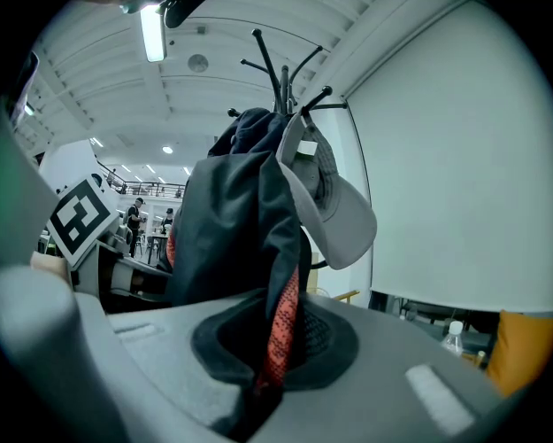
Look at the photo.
Q1. Can you tell me which is farther away, pixel x=372, y=251 or pixel x=353, y=237? Return JSON.
A1. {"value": "pixel x=372, y=251"}

Q2. Give me the range from the camera to pixel x=396, y=155. In inches, please. No need to be exact. Return JSON.
A2. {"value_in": 26}

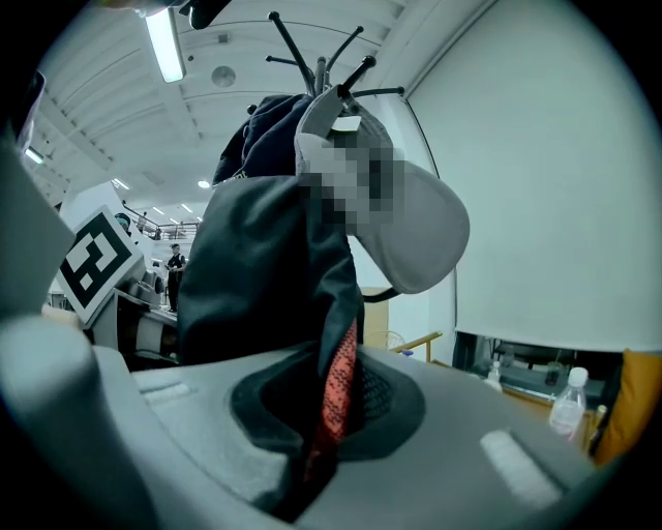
Q3. Can you tell me which is farther away, pixel x=371, y=313 or pixel x=332, y=327? Return JSON.
A3. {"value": "pixel x=371, y=313"}

Q4. Give me the range from the camera to pixel x=214, y=185. In inches, please. No need to be exact. Return JSON.
A4. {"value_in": 7}

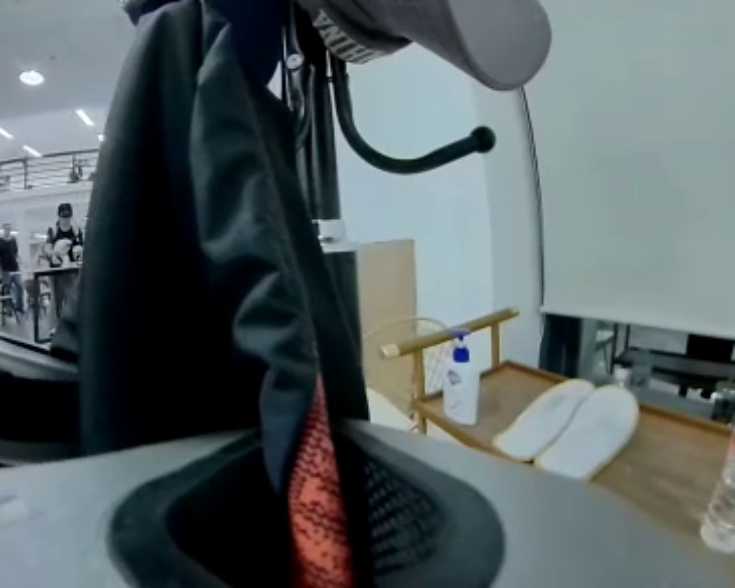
Q5. Can you tell me which is farther away, pixel x=546, y=301 or pixel x=504, y=89? Return JSON.
A5. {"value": "pixel x=546, y=301"}

Q6. Give me the range from the camera to pixel x=391, y=111. In inches, please. No need to be exact. Return JSON.
A6. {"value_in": 43}

